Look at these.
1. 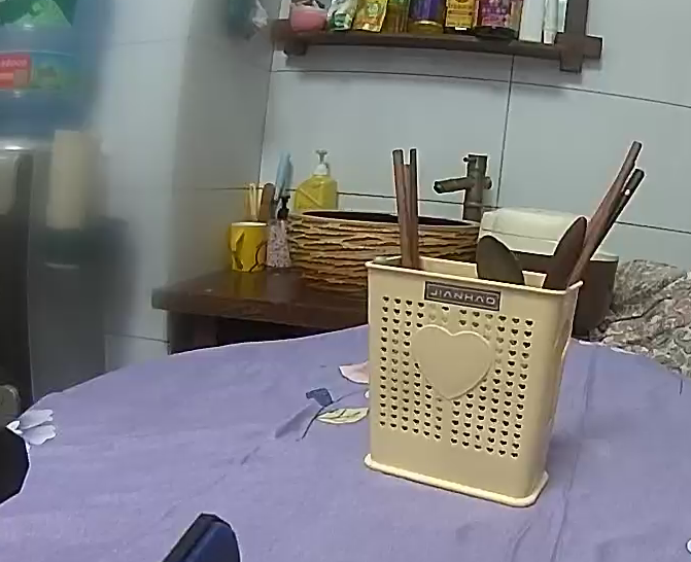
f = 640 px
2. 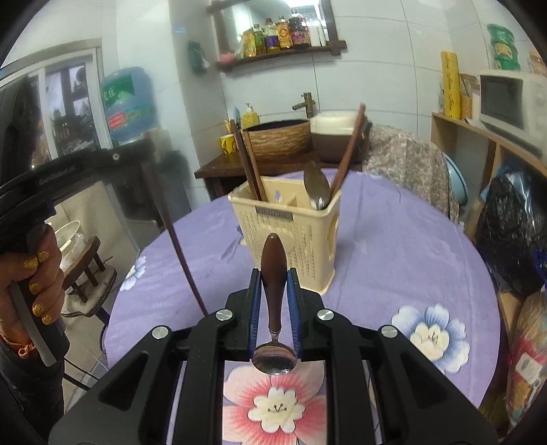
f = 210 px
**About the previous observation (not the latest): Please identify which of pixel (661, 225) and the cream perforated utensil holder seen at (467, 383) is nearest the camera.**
The cream perforated utensil holder seen at (467, 383)

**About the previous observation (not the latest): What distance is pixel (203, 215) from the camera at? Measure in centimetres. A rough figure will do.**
About 134 cm

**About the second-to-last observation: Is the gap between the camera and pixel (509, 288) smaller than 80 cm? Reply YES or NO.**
YES

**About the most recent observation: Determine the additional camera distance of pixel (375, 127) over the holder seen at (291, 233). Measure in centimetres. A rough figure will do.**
About 65 cm

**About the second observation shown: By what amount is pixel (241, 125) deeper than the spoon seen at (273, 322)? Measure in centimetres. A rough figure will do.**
About 109 cm

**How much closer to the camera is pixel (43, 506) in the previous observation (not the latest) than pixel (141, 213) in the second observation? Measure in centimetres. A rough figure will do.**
63 cm

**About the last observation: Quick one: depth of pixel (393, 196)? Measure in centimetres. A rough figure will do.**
About 48 cm

